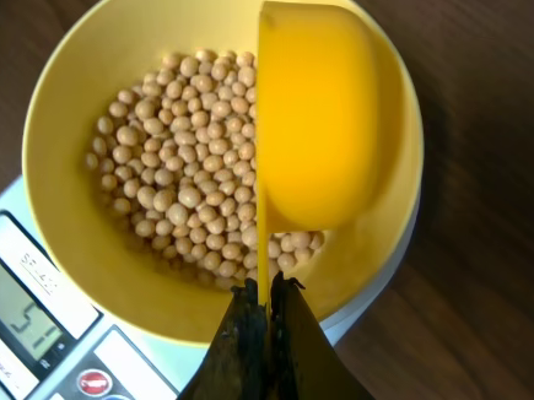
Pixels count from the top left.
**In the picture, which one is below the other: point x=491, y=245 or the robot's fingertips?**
The robot's fingertips

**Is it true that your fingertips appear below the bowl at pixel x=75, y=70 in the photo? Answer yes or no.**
Yes

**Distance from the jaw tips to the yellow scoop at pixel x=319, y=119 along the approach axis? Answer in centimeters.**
1.8 centimeters

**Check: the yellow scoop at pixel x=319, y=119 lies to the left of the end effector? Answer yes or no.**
No

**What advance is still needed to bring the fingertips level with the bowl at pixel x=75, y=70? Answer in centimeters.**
6.0 centimeters

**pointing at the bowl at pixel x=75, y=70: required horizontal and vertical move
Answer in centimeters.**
Left 5.9 centimeters / up 4.9 centimeters

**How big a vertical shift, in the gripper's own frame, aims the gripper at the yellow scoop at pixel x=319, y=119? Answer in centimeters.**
Up 4.5 centimeters

